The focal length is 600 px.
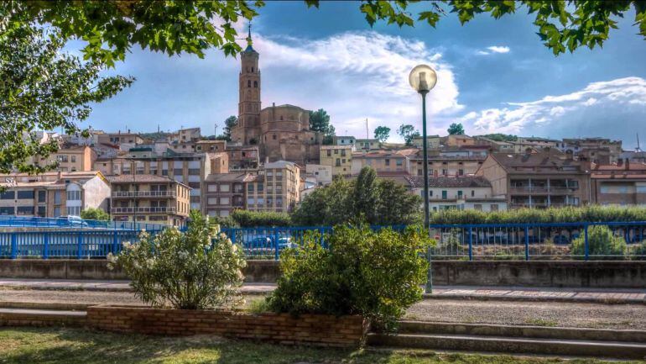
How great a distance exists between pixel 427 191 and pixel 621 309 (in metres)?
5.17

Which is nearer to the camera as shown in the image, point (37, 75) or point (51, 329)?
point (51, 329)

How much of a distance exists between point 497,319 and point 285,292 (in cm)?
347

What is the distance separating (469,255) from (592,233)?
3.24 m

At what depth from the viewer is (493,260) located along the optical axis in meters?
16.5

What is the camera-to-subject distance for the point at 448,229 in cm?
1728

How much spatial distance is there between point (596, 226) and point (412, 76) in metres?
6.41

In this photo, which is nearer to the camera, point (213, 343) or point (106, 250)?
point (213, 343)

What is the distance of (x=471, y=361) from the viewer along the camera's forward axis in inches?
285

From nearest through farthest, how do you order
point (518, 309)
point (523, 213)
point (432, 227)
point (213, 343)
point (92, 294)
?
point (213, 343) → point (518, 309) → point (92, 294) → point (432, 227) → point (523, 213)

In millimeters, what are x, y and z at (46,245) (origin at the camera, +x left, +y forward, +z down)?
(9675, 20922, 2202)

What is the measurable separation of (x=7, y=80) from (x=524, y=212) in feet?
189

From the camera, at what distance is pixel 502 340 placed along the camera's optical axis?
7832 millimetres

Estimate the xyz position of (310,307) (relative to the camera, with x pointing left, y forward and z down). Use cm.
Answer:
(17, 826, 173)

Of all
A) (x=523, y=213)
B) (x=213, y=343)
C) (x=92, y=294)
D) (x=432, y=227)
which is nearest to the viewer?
(x=213, y=343)

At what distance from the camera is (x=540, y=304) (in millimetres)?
11422

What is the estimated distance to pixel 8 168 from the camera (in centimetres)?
1320

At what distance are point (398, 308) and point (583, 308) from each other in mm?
4537

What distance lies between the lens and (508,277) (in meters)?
15.3

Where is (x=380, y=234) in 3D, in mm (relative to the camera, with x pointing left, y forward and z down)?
(-813, 8461, 736)

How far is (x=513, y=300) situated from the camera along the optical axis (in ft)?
39.5

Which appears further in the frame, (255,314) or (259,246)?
(259,246)

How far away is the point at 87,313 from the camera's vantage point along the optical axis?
373 inches
